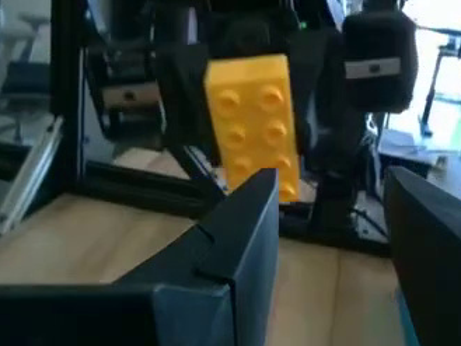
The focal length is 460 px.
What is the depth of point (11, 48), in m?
2.140
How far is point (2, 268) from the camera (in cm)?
45.2
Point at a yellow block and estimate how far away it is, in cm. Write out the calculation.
Pixel: (247, 81)
Endpoints: (217, 135), (293, 127)
Span in pixels = √((293 - 217)² + (135 - 127)²) = 76 px
Physical span ≈ 3.1 cm
Depth = focal length × physical span / span in pixels = 460 × 3.1 / 76 = 18.8 cm
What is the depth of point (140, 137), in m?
0.264
